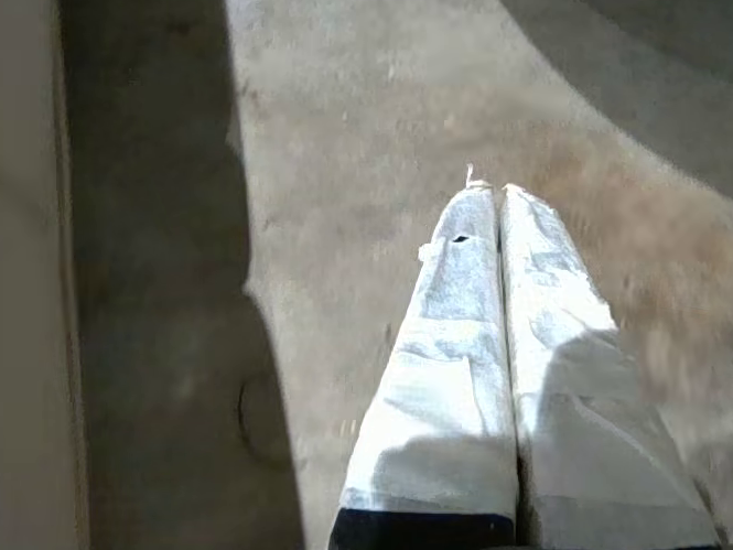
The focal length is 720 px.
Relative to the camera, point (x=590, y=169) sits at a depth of 28 inches.
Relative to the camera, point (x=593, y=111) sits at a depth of 29 inches.
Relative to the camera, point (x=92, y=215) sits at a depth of 28 inches.
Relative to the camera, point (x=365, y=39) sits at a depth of 30 inches.
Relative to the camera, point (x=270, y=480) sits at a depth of 25 inches.
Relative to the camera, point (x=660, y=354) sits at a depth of 26 inches.
